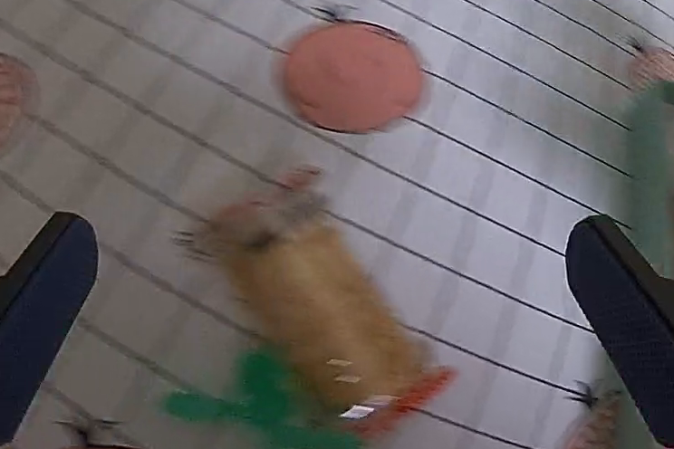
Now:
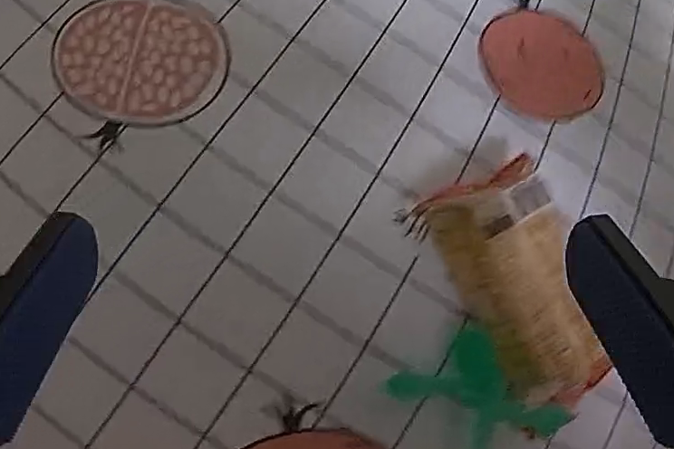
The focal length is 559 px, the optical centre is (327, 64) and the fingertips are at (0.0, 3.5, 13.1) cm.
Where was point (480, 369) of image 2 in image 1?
[264, 389]
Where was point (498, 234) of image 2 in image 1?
[264, 252]
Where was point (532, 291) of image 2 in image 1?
[309, 308]
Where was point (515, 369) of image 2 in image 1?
[299, 389]
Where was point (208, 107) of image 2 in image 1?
[14, 147]
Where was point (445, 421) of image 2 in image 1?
[233, 442]
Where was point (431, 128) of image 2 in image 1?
[220, 150]
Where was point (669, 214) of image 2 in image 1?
[513, 214]
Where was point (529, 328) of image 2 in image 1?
[309, 346]
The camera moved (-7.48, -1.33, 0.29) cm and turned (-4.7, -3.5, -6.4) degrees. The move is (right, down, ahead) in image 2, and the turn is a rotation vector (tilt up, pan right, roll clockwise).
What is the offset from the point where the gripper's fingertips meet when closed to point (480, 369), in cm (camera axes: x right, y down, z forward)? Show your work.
In image 1: (264, 389)
Lens distortion: too large to triangulate
Depth ≈ 17.7 cm
Right of the camera ≈ 5.6 cm
Down from the camera ≈ 11.2 cm
Offset = (right, down, depth) - fingertips = (5.6, 11.2, 17.7) - (0.0, 3.5, 13.1) = (5.6, 7.7, 4.6) cm
Between the fingers? no
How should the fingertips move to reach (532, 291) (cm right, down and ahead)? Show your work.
In image 1: (309, 308)
Lens distortion: too large to triangulate
Depth ≈ 17.4 cm
Right of the camera ≈ 7.2 cm
Down from the camera ≈ 7.9 cm
Offset = (right, down, depth) - fingertips = (7.2, 7.9, 17.4) - (0.0, 3.5, 13.1) = (7.2, 4.4, 4.3) cm
Between the fingers? no
